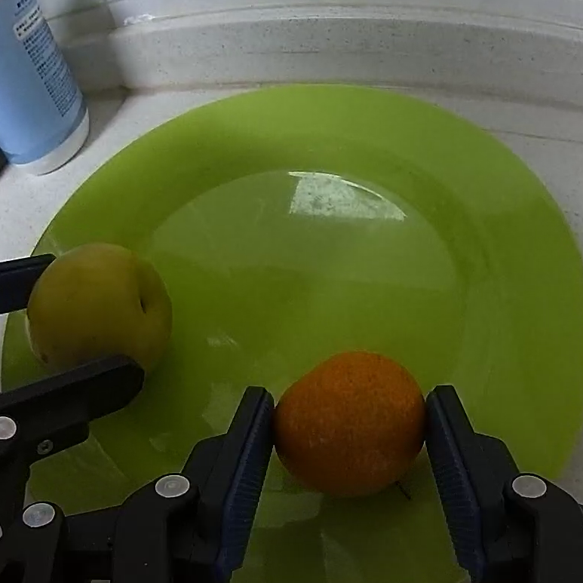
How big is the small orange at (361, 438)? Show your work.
Physical span ≈ 3.5 cm
Edges: (311, 370), (393, 482)
Span in pixels = √((393 - 311)² + (482 - 370)²) = 139 px
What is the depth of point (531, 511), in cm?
6.9
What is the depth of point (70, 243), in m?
0.174
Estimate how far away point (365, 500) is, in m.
0.120
